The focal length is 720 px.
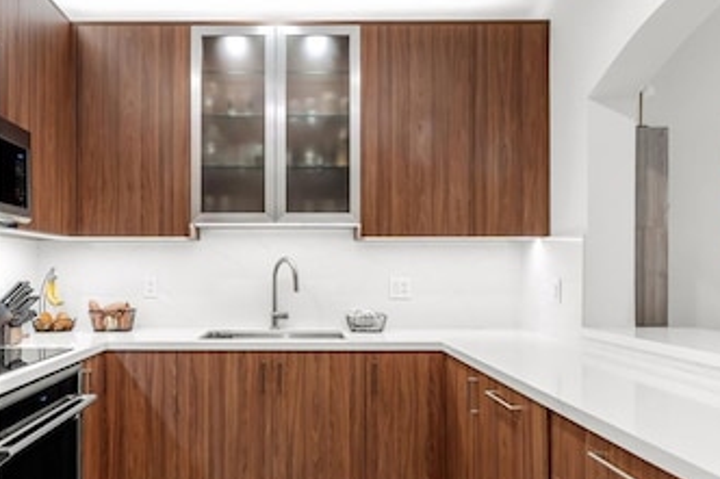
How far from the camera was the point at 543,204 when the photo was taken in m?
3.68

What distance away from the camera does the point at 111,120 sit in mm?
3504

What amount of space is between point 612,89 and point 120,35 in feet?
7.52

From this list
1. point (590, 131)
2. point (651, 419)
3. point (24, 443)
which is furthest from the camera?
point (590, 131)

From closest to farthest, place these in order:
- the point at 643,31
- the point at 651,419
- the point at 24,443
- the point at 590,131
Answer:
the point at 651,419 < the point at 24,443 < the point at 643,31 < the point at 590,131

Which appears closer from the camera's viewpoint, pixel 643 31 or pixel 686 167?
pixel 643 31

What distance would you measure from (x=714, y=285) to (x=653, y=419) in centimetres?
234

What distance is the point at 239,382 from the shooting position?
3.22 metres

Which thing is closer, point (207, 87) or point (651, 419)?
point (651, 419)

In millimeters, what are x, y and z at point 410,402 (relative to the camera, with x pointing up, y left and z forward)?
(-748, -226, 3293)

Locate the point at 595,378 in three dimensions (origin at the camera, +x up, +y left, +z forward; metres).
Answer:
(-0.41, -0.69, 2.18)

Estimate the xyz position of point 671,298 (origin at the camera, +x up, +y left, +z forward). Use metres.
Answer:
(-0.29, -1.49, 3.63)

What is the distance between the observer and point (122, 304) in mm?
3597

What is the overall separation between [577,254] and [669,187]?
0.63 meters

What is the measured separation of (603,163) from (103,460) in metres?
2.55

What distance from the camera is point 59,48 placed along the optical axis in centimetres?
329

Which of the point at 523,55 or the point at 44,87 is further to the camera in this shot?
the point at 523,55

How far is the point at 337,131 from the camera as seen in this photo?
11.9 feet

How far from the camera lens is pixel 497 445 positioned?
2443 millimetres

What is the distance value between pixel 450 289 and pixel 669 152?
1240 mm

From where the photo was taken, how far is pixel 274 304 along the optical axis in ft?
12.5

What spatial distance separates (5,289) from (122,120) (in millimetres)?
993

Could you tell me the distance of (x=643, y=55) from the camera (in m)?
2.90
